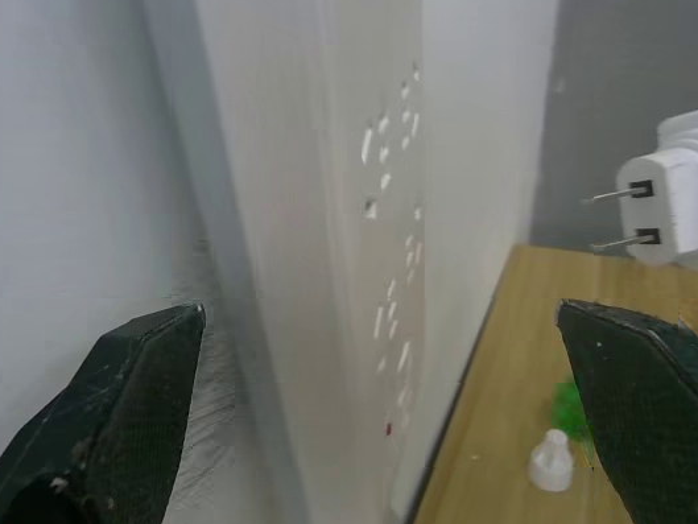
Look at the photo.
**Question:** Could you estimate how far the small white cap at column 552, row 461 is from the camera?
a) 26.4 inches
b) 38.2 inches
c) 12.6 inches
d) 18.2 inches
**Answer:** c) 12.6 inches

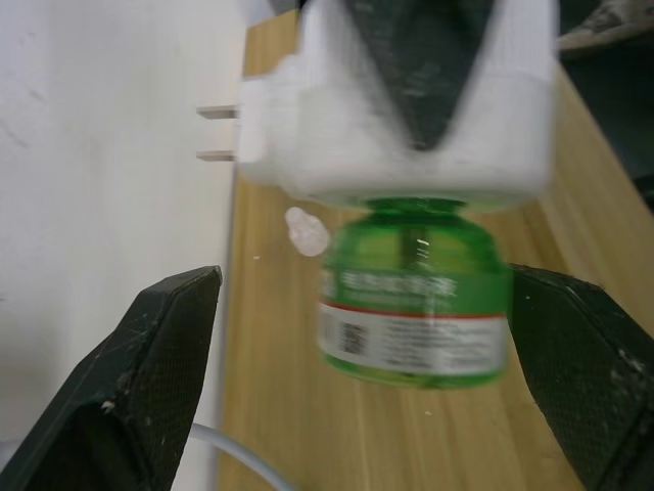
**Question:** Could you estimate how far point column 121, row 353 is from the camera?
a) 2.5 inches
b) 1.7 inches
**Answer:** a) 2.5 inches

